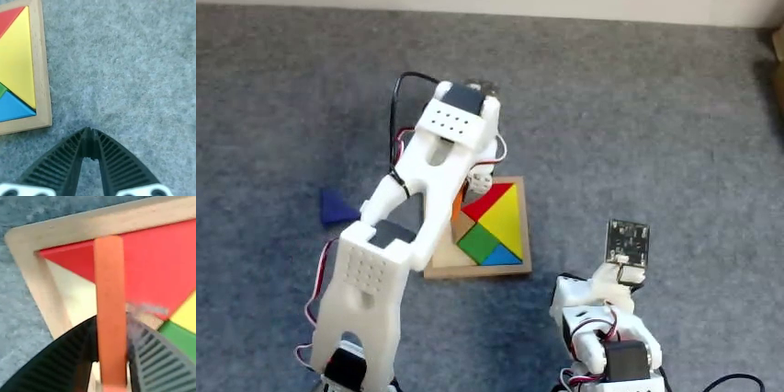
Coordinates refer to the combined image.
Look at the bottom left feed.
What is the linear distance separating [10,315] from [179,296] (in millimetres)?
95

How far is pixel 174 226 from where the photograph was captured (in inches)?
4.60

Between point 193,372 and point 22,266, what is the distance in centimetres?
8.8

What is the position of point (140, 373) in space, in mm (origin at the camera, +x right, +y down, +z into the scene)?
(14, 25, 95)

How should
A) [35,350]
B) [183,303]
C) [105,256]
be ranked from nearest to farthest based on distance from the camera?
[105,256]
[183,303]
[35,350]

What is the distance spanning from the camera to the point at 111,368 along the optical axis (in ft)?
0.351

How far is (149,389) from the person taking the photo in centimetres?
8.8

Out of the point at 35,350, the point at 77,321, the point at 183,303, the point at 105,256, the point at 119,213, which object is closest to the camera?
the point at 105,256

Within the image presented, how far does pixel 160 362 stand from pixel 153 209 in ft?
0.191

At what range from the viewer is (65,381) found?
0.096 m

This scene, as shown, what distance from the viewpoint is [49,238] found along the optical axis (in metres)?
0.128

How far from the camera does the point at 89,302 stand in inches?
6.08

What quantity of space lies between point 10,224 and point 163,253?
2.78 inches

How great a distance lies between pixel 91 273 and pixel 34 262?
26mm

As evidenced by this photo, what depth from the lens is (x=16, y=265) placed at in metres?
0.149

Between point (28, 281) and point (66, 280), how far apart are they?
18mm

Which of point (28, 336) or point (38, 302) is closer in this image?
point (38, 302)

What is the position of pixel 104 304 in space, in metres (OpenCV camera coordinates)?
(0.002, 0.003, 0.099)

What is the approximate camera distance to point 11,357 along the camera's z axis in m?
0.190

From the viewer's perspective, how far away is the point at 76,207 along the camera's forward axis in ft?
0.417

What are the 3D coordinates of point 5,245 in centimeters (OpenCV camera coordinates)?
(-4.4, -2.3, 14.3)

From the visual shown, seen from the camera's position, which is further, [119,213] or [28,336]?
[28,336]

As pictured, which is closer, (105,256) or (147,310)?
(105,256)
